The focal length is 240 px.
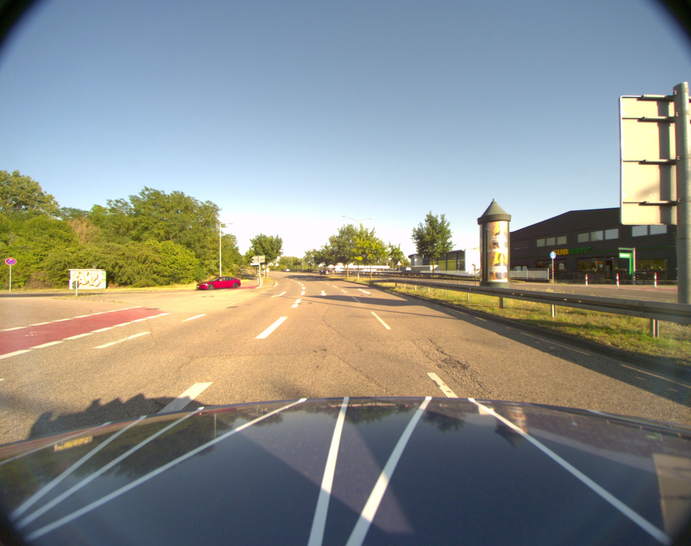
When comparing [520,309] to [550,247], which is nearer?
[520,309]

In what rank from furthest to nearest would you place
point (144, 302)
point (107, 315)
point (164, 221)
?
point (164, 221) → point (144, 302) → point (107, 315)

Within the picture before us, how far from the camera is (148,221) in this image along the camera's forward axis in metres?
37.8

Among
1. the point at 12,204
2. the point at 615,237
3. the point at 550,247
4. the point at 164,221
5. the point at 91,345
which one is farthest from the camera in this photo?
the point at 12,204

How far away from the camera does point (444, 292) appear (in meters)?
13.4

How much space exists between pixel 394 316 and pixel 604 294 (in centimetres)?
1342

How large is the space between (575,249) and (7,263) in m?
56.5

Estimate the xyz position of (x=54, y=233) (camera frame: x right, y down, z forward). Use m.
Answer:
(-34.27, -4.90, 28.44)

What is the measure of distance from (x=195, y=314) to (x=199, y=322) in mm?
2164

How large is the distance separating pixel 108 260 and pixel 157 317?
23.5 meters

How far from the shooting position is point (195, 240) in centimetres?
3579

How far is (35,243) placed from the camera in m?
27.0

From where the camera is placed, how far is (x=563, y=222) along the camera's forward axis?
29.8 metres

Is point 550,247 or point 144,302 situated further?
point 550,247

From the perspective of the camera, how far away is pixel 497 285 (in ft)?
44.7

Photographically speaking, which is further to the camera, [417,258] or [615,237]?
[417,258]

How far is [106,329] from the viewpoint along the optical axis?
772 centimetres

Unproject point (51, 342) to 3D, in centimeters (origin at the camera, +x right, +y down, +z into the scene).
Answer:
(-767, 174, 630)

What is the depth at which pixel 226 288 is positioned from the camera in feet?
88.7

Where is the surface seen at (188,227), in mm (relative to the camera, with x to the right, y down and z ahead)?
(-23317, -7161, 35798)

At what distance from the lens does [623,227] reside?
563 cm

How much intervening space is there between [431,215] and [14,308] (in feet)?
129

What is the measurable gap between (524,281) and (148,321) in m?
30.6
